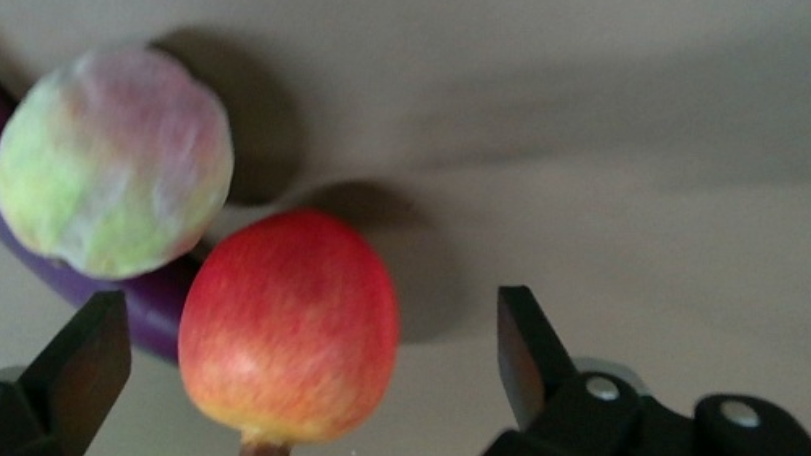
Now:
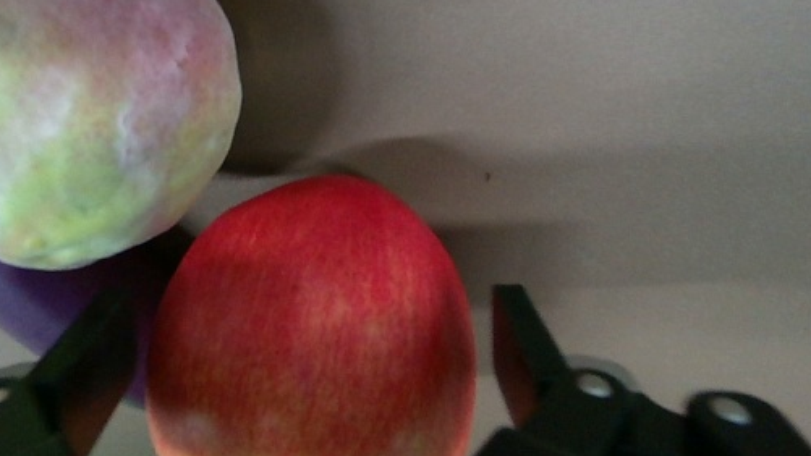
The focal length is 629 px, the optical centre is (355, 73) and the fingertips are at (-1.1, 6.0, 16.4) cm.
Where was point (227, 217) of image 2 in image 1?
[226, 242]
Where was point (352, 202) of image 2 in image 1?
[303, 232]
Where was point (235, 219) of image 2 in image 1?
[231, 243]
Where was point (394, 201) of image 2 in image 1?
[339, 230]
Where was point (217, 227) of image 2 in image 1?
[222, 250]
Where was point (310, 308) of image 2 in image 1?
[273, 300]
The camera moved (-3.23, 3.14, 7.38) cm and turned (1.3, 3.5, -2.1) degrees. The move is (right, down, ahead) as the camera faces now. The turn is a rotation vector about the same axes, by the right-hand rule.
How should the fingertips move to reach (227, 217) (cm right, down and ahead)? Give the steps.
Same point in image 1: (226, 242)
Lens distortion: small
Without the rotation = (226, 242) rotated by (-1.3, -3.5, 2.1) degrees = (178, 254)
Shift in x = 178 - 227 = -49 px
Pixels from centre = 178 - 355 = -177 px
Depth = (focal length * move right - pixels from centre * move ahead) / shift = (629 * (-3.23) - (-177) * 7.38) / (-49) = (-2031.67 - (-1306.26)) / (-49) = -725.41 / (-49) = 14.8 cm
Right of the camera = (x - centre x) * depth / focal length = (227 - 355) * 14.8 / 629 = -3.0 cm
Down from the camera = (y - centre y) * depth / focal length = (217 - 73) * 14.8 / 629 = 3.4 cm
Offset = (right, down, depth) - fingertips = (-3.0, 3.4, 14.8) - (-1.1, 6.0, 16.4) = (-1.9, -2.6, -1.6) cm
Between the fingers? no
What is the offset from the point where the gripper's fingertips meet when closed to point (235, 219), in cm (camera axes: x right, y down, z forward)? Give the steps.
Same point in image 1: (231, 243)
Lens distortion: small
Without the rotation = (231, 243) rotated by (-1.3, -3.5, 2.1) degrees = (183, 256)
Shift in x = 183 - 235 = -52 px
Pixels from centre = 183 - 355 = -172 px
Depth = (focal length * move right - pixels from centre * move ahead) / shift = (629 * (-3.23) - (-172) * 7.38) / (-52) = (-2031.67 - (-1269.36)) / (-52) = -762.31 / (-52) = 14.7 cm
Right of the camera = (x - centre x) * depth / focal length = (235 - 355) * 14.7 / 629 = -2.8 cm
Down from the camera = (y - centre y) * depth / focal length = (219 - 73) * 14.7 / 629 = 3.4 cm
Offset = (right, down, depth) - fingertips = (-2.8, 3.4, 14.7) - (-1.1, 6.0, 16.4) = (-1.7, -2.6, -1.7) cm
Between the fingers? no
